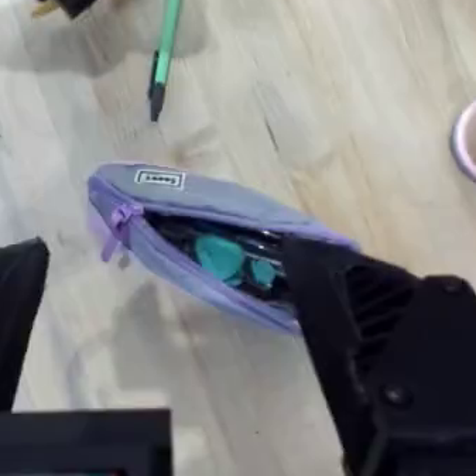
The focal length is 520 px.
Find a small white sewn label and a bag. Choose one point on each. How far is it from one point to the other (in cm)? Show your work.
Small white sewn label: at (164, 178), depth ≈ 40.3 cm
Bag: at (182, 245), depth ≈ 41.4 cm
Difference across the image ≈ 5.4 cm
Depth difference = 41.4 - 40.3 = 1.1 cm
Distance = √(difference across the image² + depth difference²) = √(5.4² + 1.1²) = 5.5 cm
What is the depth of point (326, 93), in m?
0.463
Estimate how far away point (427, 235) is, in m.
0.447
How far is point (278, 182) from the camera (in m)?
0.459
